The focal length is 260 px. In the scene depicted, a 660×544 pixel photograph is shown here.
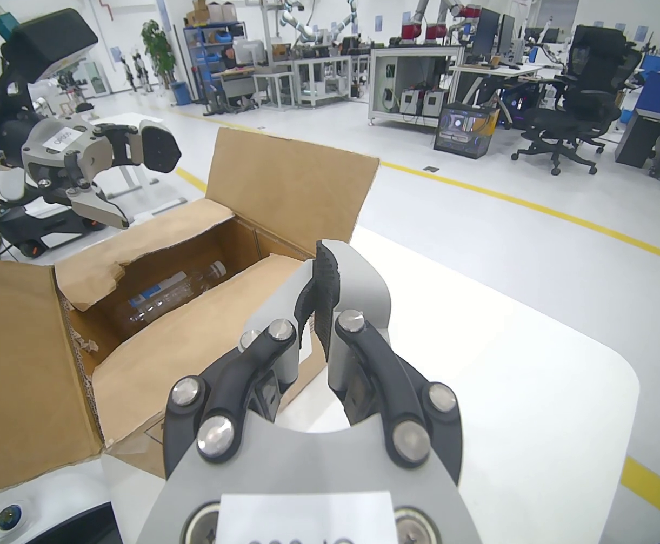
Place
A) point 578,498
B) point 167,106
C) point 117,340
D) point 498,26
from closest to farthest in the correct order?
point 578,498, point 117,340, point 498,26, point 167,106

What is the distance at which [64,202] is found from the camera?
0.206 metres

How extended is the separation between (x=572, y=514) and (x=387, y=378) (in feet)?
1.159

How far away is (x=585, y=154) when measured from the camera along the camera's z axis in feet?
8.052

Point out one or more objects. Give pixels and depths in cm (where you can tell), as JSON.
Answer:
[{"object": "clear plastic bottle", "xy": [172, 296]}, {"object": "box", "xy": [291, 180], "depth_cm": 31.4}]

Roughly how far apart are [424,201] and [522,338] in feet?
5.552

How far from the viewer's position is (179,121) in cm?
409.9

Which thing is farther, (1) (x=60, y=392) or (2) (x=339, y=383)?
(1) (x=60, y=392)

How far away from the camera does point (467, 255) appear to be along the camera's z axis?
1.473m

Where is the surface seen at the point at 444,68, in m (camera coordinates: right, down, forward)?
(1.398, -2.493, 3.045)

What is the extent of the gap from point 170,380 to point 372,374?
0.637 ft

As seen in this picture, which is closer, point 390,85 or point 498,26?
point 498,26

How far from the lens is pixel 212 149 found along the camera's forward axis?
2958 mm

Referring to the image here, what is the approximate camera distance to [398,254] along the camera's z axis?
0.537m

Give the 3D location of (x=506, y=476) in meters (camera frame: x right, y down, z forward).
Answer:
(0.186, 0.217, 0.269)

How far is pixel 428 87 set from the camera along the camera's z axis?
2.955 metres

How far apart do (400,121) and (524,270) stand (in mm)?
2558

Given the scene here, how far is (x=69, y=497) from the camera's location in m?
0.460
